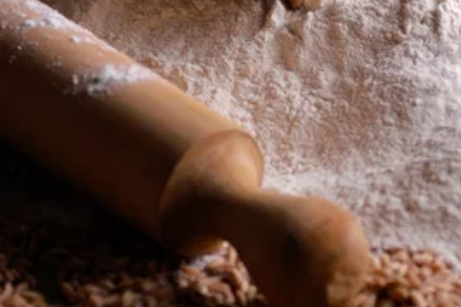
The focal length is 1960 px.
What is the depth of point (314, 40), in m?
0.686
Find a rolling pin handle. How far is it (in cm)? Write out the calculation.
Pixel: (264, 228)
Opposite edges: (175, 169), (357, 290)
Span in the image = √((357 − 175)² + (290 − 169)²) = 219 px
Actual span ≈ 6.7 cm
Distance from the camera = focal length × actual span / span in the image = 1960 × 6.7 / 219 = 60.0 cm
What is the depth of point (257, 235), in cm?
60.4
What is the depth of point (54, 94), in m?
0.641
